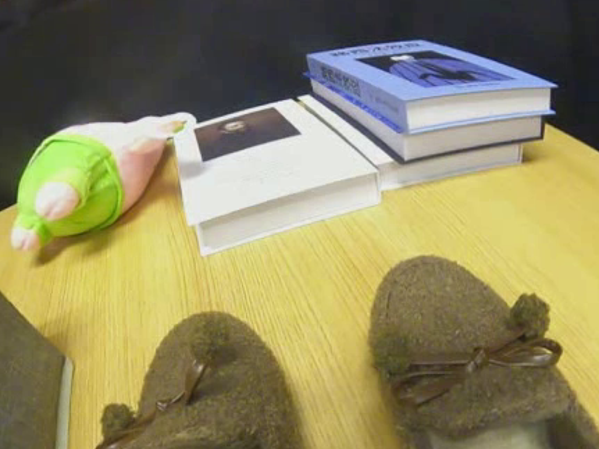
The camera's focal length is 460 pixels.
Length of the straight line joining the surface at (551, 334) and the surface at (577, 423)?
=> Around 11.6 cm.
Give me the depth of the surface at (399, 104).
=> Around 34.4 cm.
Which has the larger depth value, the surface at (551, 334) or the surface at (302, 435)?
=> The surface at (551, 334).
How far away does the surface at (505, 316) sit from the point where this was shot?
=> Around 18.5 cm.
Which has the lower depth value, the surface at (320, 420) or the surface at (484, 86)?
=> The surface at (320, 420).
